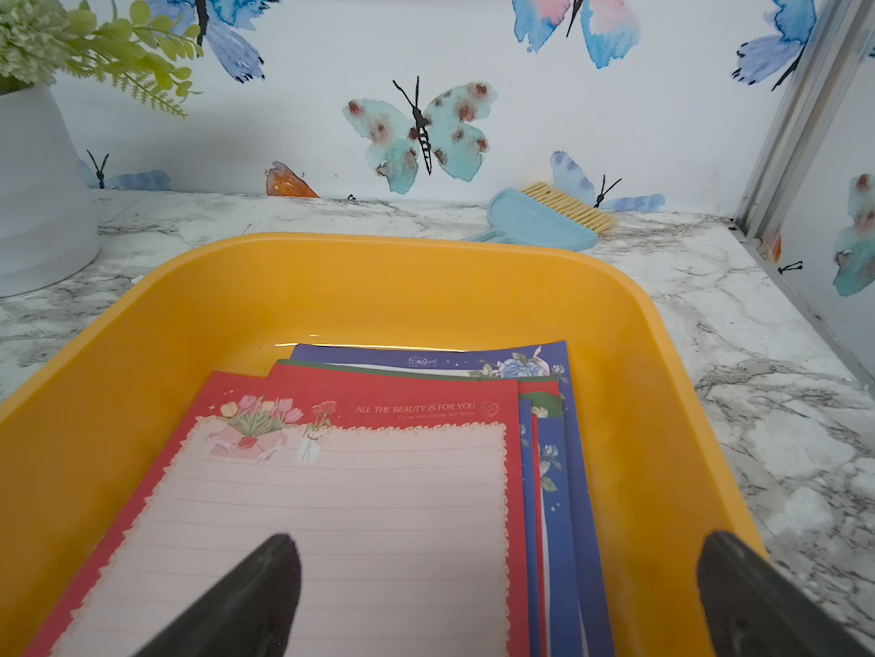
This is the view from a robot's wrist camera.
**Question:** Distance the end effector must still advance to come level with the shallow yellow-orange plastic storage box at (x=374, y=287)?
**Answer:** Looking down the gripper's axis, the fingertips are behind the shallow yellow-orange plastic storage box at (x=374, y=287) by 15.3 centimeters.

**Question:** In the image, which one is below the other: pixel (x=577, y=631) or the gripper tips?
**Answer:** Pixel (x=577, y=631) appears below the gripper tips in the image.

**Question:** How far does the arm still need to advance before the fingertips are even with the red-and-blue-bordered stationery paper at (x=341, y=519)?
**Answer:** Looking down the gripper's axis, the fingertips are behind the red-and-blue-bordered stationery paper at (x=341, y=519) by 6.2 centimeters.

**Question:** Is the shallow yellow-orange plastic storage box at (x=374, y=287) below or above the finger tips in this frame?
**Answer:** The shallow yellow-orange plastic storage box at (x=374, y=287) appears above the finger tips in the frame.

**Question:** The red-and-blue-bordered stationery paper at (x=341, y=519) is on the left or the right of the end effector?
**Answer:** Compared with the jaws, the red-and-blue-bordered stationery paper at (x=341, y=519) is off to the left.

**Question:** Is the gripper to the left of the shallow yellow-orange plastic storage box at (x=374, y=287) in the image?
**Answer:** Nope

